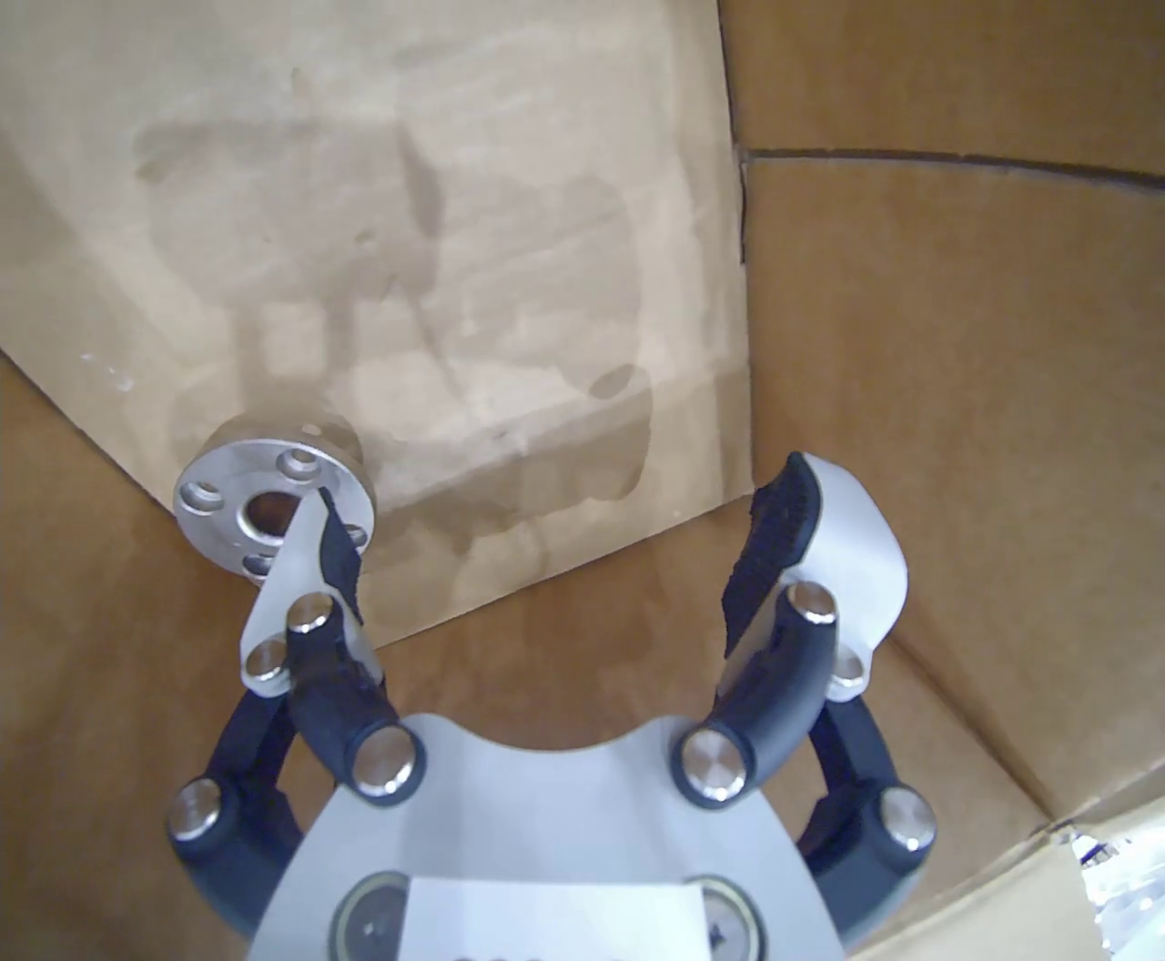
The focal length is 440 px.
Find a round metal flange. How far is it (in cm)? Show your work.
Location: (237, 499)
Edges: (177, 520), (362, 466)
Apparent size = √((362 − 177)² + (520 − 466)²) = 193 px
Real size ≈ 5.9 cm
Distance from the camera = focal length × real size / apparent size = 440 × 5.9 / 193 = 13.5 cm
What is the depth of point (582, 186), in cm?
12.2
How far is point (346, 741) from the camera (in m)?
0.06
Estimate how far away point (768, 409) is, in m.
0.17
